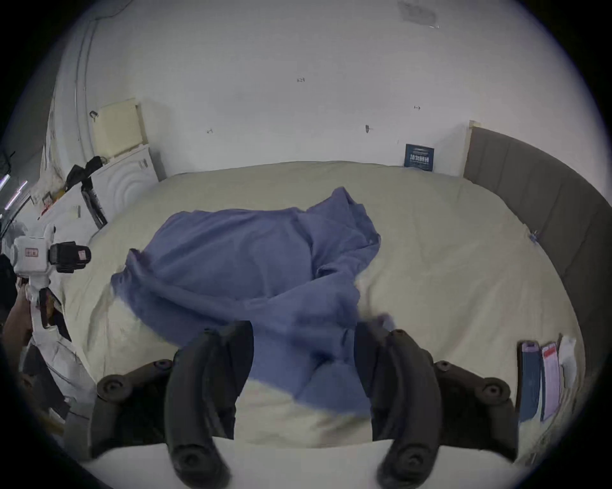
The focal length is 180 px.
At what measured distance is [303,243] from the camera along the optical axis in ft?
1.074

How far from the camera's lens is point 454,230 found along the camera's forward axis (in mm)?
340

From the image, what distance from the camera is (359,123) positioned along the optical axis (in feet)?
2.577

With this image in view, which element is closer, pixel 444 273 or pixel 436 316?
pixel 436 316

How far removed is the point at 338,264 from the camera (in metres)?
0.271

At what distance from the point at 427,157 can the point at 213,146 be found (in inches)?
52.52

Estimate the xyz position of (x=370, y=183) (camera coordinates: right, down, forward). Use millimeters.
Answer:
(228, -219, 595)

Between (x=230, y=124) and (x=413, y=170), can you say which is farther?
(x=230, y=124)

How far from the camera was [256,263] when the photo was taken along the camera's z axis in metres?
0.309

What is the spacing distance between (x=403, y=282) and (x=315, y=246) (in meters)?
0.160

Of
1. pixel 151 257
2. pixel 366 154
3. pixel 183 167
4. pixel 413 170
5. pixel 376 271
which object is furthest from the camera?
pixel 183 167

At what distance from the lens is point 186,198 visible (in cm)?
64.1

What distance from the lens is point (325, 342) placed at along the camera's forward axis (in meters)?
0.182

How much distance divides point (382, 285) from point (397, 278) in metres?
0.033

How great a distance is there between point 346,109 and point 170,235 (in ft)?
3.120

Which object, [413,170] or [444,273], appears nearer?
[444,273]

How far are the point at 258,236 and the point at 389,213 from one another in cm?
31.8

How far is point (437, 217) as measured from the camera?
39.0cm

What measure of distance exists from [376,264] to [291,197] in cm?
33.3

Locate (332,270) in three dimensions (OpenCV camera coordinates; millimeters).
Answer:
(38, 37, 262)

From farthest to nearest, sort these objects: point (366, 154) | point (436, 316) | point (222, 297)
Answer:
point (366, 154), point (222, 297), point (436, 316)

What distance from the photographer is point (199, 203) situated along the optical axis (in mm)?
570

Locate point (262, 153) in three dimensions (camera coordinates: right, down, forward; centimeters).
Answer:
(-26.3, -55.4, 98.9)
